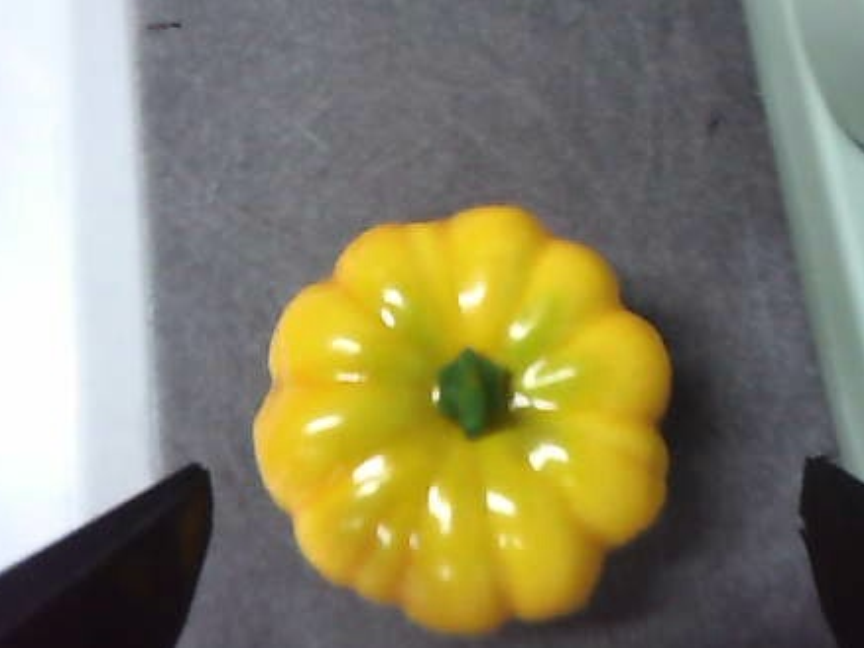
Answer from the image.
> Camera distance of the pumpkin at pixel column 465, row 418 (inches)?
Approx. 6.0 inches.
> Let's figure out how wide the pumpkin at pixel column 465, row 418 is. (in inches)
Approx. 2.9 inches.
